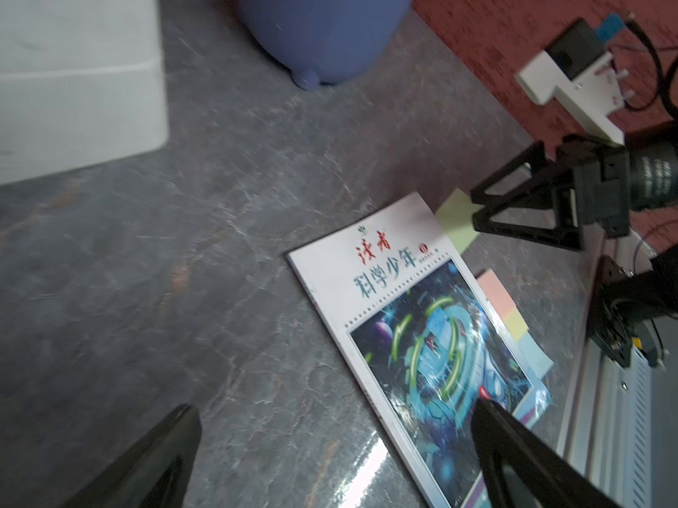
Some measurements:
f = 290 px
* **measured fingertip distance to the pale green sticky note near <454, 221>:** 348 mm
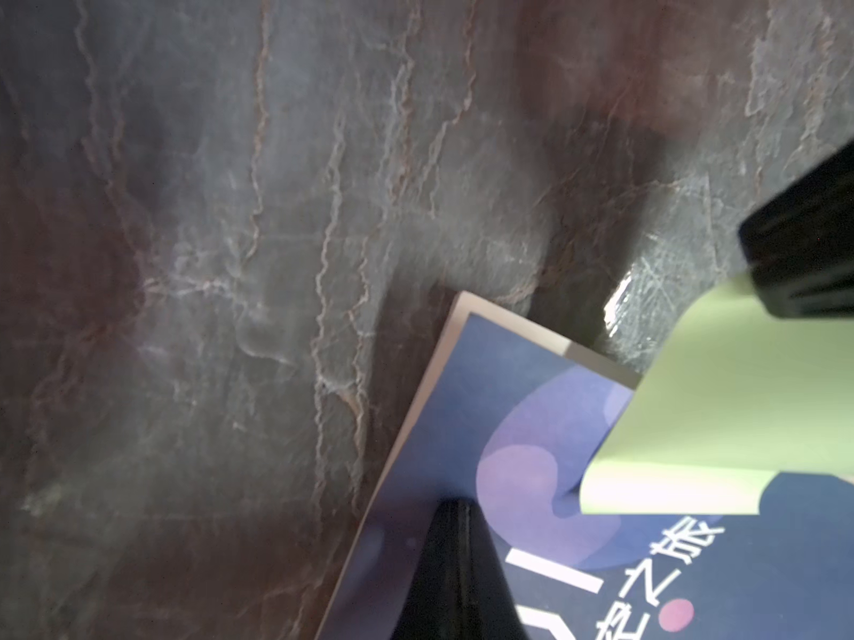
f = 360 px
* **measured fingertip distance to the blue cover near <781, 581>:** 105 mm
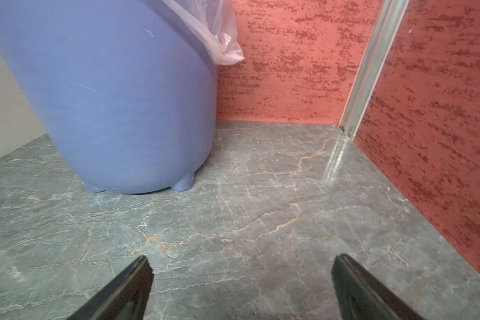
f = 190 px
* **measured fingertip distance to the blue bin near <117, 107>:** 165 mm
